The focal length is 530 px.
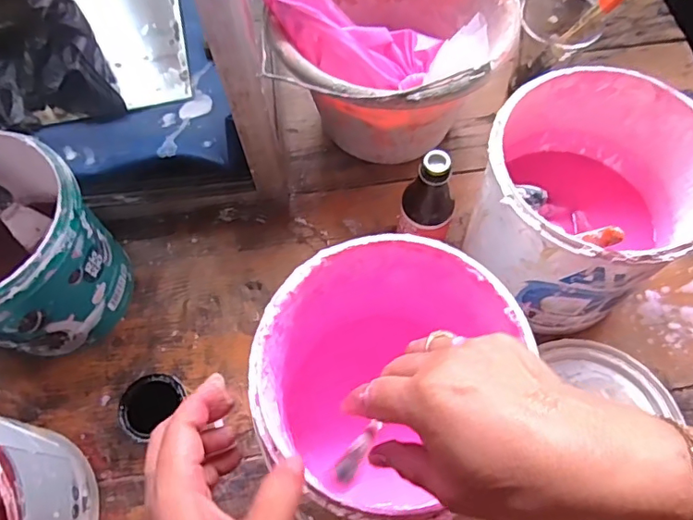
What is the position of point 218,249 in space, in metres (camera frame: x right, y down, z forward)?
(-0.139, -0.011, 0.582)

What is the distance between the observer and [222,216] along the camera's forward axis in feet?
1.970

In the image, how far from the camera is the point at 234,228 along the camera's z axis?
59.4 cm

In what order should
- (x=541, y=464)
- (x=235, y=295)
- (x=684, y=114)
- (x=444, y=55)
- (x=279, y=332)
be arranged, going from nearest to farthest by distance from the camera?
(x=541, y=464)
(x=279, y=332)
(x=684, y=114)
(x=444, y=55)
(x=235, y=295)

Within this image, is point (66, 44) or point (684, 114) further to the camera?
point (66, 44)

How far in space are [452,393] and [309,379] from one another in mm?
241

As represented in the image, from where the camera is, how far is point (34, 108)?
0.605 m

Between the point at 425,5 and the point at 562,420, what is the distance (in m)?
0.536

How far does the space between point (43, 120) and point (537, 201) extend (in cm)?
53.7

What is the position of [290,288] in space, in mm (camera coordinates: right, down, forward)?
(-37, 19, 356)

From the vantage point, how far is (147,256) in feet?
1.894

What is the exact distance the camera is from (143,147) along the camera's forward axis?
58.6 cm

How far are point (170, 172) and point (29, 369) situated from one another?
24.4 cm

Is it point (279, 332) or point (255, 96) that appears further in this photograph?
point (255, 96)

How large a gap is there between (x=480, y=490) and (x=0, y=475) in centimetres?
30.9

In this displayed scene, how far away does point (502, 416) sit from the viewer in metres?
0.226

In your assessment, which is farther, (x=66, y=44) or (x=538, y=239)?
(x=66, y=44)

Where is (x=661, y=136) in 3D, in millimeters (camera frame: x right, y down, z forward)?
(275, -108, 455)

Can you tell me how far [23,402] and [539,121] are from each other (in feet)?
1.839

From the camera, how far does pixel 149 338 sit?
0.544 meters

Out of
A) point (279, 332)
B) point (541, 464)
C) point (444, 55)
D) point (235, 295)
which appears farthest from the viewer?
point (235, 295)

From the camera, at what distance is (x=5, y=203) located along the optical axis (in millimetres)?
493

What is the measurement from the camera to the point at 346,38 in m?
0.505
